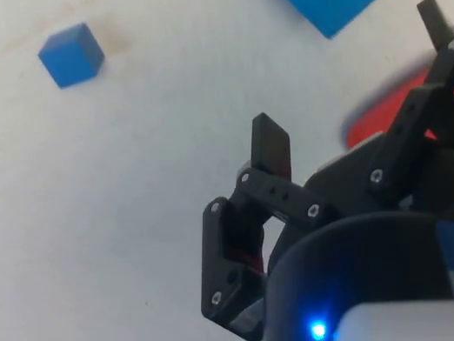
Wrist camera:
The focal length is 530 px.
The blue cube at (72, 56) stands 3.1 cm high.
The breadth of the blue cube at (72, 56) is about 3.8 cm.
